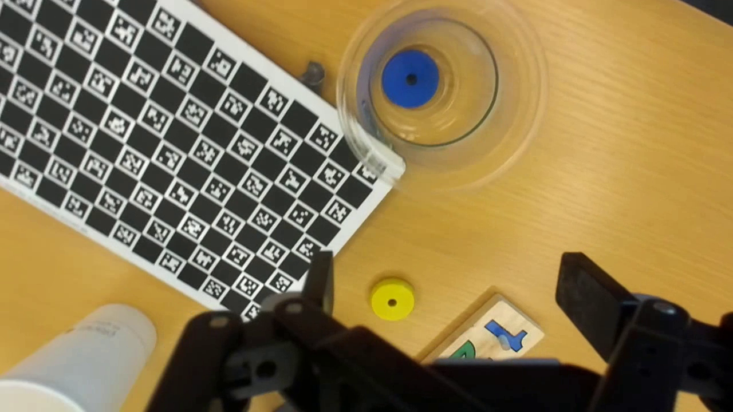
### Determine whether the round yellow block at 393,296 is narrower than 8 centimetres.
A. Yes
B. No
A. Yes

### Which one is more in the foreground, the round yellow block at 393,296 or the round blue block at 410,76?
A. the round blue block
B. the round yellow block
A. the round blue block

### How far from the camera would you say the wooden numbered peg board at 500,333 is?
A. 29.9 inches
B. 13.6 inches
B. 13.6 inches

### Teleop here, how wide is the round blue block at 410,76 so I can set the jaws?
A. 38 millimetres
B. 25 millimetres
A. 38 millimetres

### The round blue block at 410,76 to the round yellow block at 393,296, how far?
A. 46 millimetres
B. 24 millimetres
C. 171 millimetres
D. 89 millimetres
C. 171 millimetres

